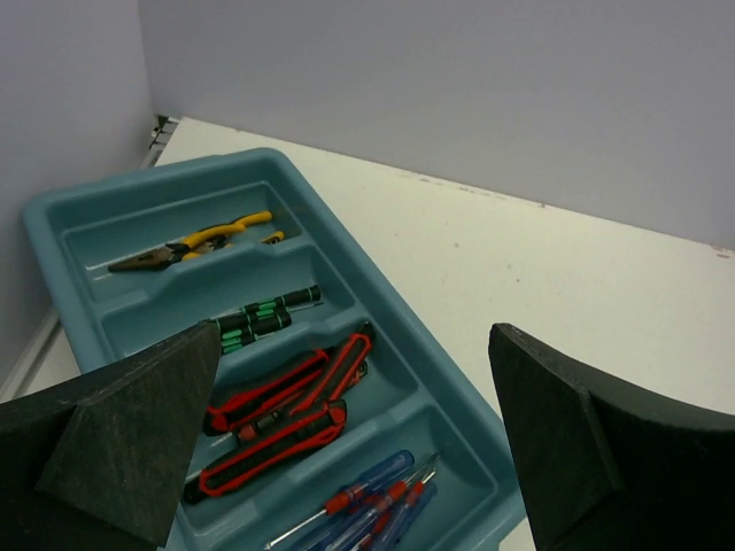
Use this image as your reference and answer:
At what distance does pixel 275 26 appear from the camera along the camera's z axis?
61.4 centimetres

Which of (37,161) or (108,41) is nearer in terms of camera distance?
(37,161)

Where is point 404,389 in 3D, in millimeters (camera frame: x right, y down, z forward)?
(37, 118, 490)

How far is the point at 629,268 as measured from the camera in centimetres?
77.8

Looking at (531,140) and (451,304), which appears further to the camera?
(531,140)

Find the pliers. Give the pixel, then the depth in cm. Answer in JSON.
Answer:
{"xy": [196, 238], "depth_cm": 54.7}

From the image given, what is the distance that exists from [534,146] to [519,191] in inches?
3.75

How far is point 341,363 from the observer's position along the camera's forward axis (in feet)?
1.552

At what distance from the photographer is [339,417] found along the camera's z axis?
42.4 centimetres

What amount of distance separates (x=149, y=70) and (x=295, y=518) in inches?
25.66

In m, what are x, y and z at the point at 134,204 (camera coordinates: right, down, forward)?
(-0.267, -0.087, 0.505)

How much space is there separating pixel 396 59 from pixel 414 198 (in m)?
0.212

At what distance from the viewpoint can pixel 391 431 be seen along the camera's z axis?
1.421 ft

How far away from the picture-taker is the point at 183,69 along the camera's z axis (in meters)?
0.666

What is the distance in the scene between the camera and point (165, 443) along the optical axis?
0.111 m

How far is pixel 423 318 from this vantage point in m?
0.596

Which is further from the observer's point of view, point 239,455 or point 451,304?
point 451,304

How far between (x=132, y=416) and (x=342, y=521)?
0.353 metres
